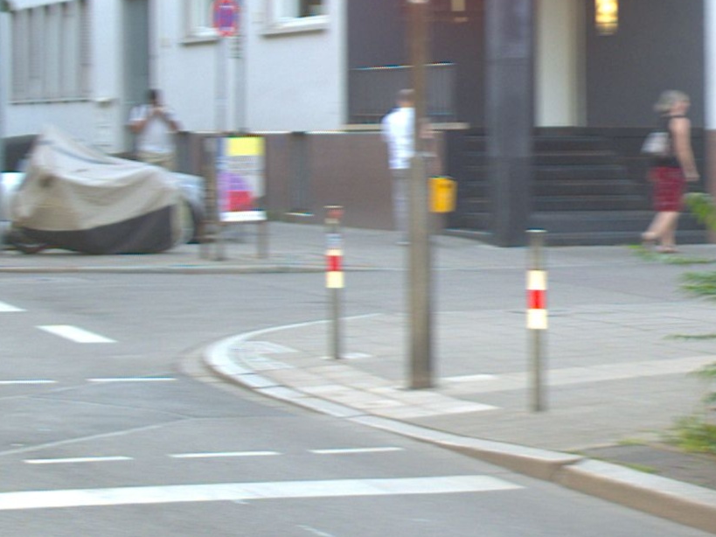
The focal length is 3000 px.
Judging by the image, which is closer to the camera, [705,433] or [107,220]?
[705,433]

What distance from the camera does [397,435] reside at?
15.2 meters

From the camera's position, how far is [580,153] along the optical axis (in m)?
35.4

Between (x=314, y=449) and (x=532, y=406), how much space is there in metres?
1.82

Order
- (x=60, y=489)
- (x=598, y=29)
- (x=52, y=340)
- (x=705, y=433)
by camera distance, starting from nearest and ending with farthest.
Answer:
(x=60, y=489) < (x=705, y=433) < (x=52, y=340) < (x=598, y=29)

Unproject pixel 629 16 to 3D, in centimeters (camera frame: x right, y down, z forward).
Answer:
(327, -302, 3602)

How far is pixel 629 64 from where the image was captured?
36077 mm

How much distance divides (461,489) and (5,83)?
47484 mm

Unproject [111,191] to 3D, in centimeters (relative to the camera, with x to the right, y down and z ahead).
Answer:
(-261, -80, 3181)

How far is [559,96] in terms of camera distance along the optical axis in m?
38.1

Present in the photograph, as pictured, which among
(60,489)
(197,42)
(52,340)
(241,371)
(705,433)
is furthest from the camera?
(197,42)

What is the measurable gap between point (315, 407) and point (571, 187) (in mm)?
18498

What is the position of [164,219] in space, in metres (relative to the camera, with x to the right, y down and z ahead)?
(-2.06, -0.51, 32.05)

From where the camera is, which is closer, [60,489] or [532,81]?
[60,489]

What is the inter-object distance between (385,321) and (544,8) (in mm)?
11198

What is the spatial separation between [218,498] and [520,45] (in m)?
25.6

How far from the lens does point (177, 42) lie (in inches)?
1879

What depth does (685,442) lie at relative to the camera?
1390 cm

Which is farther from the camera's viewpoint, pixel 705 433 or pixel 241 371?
pixel 241 371

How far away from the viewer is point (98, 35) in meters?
52.8

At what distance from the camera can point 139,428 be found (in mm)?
15602

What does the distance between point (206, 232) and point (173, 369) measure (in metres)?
13.3

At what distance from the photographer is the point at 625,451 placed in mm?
13644
